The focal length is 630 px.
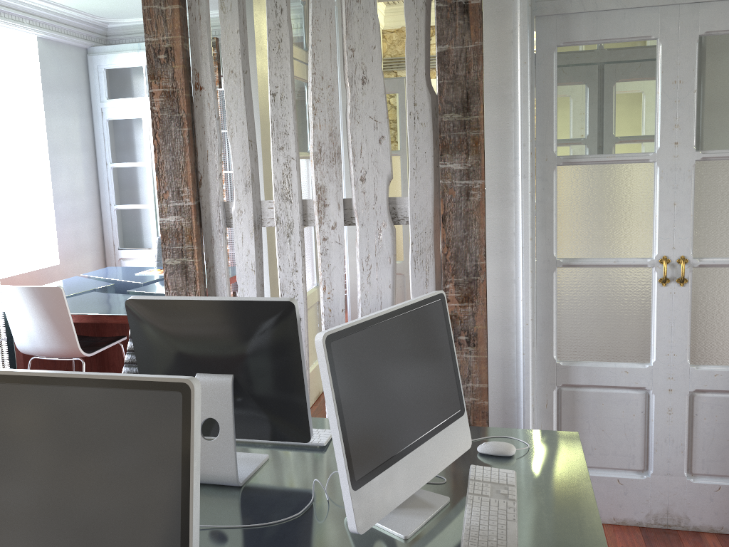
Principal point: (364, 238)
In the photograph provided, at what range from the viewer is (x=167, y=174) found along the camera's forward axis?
111 inches

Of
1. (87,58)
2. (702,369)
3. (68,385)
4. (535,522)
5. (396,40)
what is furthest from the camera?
(87,58)

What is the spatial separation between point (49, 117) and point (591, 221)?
521cm

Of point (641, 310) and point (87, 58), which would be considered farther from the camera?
point (87, 58)

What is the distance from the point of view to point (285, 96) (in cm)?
271

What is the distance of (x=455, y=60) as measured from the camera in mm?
2495

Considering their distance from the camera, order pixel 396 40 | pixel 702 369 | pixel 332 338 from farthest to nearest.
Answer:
pixel 396 40 → pixel 702 369 → pixel 332 338

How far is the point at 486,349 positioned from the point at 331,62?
1.36 metres

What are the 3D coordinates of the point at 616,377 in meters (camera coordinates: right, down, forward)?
(1.03, 0.56, 2.56)

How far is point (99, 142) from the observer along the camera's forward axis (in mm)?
6476

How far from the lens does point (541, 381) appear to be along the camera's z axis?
8.63 feet

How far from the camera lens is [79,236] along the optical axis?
6264 millimetres

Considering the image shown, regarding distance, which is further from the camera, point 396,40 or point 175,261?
point 396,40

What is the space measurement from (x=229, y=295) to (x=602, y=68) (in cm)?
185

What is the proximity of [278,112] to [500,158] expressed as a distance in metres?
0.96

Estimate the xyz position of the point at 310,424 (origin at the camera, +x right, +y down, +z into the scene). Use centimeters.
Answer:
(-15, 50, 170)

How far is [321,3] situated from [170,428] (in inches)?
80.8

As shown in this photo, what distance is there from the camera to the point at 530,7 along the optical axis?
2397 millimetres

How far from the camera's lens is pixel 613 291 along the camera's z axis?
254cm

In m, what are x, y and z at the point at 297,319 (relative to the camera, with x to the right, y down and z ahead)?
(-0.17, 0.21, 1.61)

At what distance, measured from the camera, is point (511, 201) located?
2.52 meters

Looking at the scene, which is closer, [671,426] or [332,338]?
[332,338]

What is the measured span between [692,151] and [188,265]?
2149 millimetres
